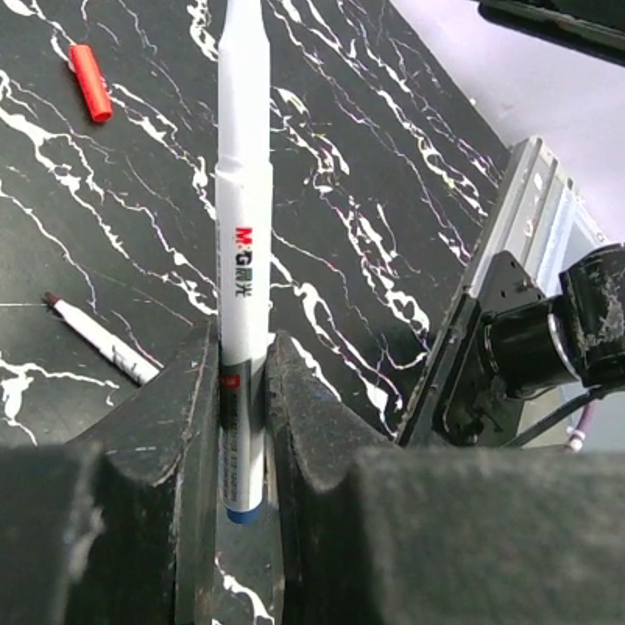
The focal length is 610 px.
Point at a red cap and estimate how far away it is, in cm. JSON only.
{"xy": [89, 84], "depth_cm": 32.6}
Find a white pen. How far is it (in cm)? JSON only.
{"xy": [237, 201], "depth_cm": 10.4}
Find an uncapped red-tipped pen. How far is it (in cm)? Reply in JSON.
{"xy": [98, 338], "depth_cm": 28.3}
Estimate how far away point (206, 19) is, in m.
0.413
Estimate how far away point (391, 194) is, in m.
0.468
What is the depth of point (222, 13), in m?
0.426
